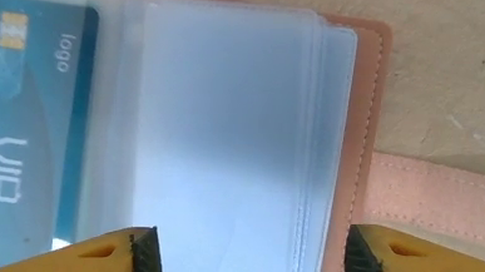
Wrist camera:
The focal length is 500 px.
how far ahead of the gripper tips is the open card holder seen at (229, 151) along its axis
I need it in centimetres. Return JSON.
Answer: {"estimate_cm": 5.8}
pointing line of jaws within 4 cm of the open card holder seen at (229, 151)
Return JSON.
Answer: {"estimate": true}
